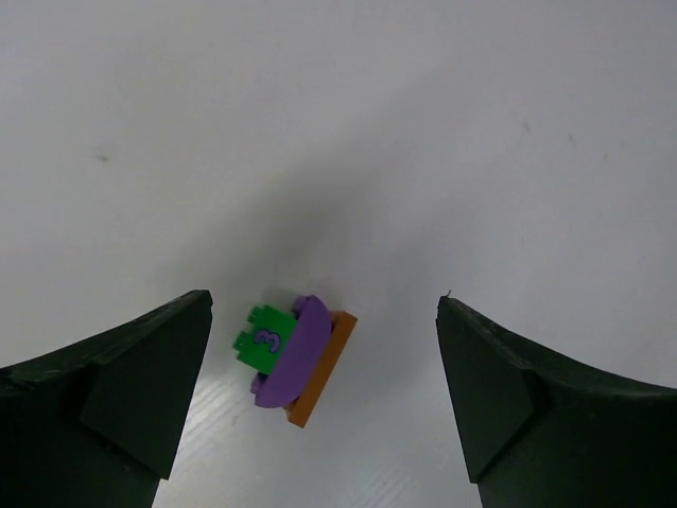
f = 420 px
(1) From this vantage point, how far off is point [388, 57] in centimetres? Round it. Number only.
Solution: 29
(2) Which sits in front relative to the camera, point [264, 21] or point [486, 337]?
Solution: point [486, 337]
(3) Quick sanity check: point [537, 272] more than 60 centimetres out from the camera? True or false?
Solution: False
